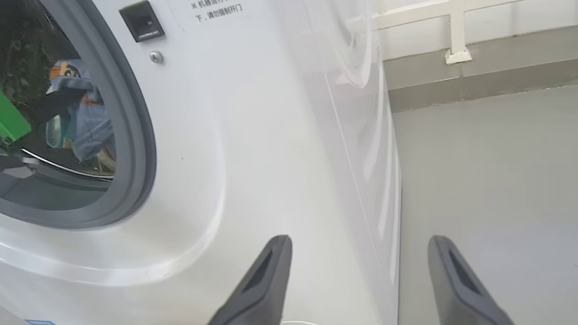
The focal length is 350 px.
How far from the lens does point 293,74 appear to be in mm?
215

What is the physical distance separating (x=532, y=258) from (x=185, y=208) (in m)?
0.50

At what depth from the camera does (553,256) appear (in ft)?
1.49

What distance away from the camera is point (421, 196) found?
664mm

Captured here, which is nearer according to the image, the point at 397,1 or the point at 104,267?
the point at 104,267

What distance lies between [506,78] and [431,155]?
316 millimetres

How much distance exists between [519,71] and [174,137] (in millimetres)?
875

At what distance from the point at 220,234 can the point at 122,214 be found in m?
0.12

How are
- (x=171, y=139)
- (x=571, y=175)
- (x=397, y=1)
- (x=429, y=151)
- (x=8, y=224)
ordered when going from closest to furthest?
(x=171, y=139) → (x=8, y=224) → (x=571, y=175) → (x=429, y=151) → (x=397, y=1)

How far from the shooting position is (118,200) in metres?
0.35

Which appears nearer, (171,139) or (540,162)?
(171,139)

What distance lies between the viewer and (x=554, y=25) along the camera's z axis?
2.943 ft

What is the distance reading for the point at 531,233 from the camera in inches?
19.74

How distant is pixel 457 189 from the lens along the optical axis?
64.3 centimetres

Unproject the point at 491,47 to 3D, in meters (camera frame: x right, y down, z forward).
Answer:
(0.592, -0.343, 0.947)

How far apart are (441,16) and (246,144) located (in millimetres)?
889

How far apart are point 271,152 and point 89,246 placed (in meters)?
0.29

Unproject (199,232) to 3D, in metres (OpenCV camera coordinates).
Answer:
(-0.085, 0.068, 0.346)

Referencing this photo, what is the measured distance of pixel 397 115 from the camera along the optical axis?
96.1 cm

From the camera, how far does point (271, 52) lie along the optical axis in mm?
208

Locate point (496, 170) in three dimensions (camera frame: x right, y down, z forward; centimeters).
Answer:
(42.5, 1.5, 64.7)

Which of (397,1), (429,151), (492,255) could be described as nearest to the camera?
(492,255)

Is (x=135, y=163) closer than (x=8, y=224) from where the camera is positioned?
Yes
